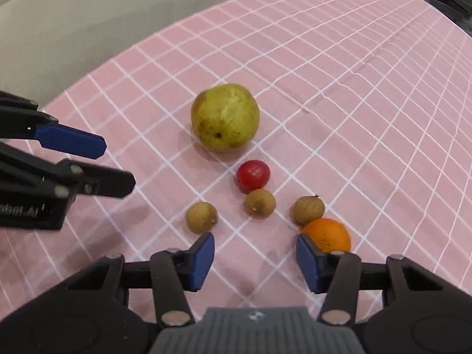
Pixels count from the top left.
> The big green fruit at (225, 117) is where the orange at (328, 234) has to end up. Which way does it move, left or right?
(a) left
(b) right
a
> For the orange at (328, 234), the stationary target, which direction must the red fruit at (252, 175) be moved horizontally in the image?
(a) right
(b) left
a
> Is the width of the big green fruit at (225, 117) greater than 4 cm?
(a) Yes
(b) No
a
